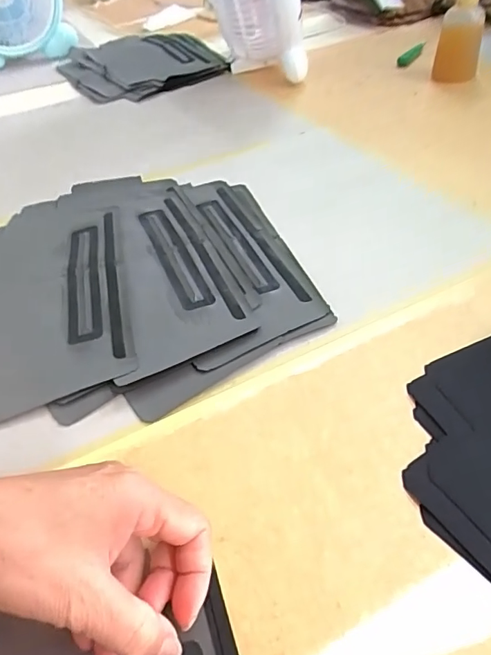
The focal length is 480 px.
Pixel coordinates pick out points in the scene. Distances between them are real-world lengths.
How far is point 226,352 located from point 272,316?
52 mm

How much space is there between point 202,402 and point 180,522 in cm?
11.2

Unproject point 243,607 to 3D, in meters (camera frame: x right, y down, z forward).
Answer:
(-0.001, 0.142, 0.244)

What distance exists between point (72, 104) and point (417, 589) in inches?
32.61

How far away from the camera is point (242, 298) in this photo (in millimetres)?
409

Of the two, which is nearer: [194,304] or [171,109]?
[194,304]

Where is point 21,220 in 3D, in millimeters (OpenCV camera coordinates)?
(-248, -119, 534)

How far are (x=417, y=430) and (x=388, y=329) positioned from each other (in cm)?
9.2

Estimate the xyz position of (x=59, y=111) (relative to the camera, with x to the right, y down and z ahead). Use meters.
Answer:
(-0.306, -0.355, 0.791)

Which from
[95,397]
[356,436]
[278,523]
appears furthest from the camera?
[95,397]

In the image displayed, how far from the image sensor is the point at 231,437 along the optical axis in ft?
1.04

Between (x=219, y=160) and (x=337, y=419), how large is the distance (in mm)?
397

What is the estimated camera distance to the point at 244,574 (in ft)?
0.84

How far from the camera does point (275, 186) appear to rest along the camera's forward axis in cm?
62.9

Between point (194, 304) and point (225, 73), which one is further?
point (225, 73)

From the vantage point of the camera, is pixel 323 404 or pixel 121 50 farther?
pixel 121 50

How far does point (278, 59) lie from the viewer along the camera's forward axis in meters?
0.78

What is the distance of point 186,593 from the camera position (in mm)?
235

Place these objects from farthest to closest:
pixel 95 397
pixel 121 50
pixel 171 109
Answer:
pixel 121 50 → pixel 171 109 → pixel 95 397

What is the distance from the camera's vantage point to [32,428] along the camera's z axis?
336mm

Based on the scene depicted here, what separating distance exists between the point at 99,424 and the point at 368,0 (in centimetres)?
96.1

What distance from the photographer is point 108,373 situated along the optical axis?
14.15 inches

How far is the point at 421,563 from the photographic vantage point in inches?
9.98
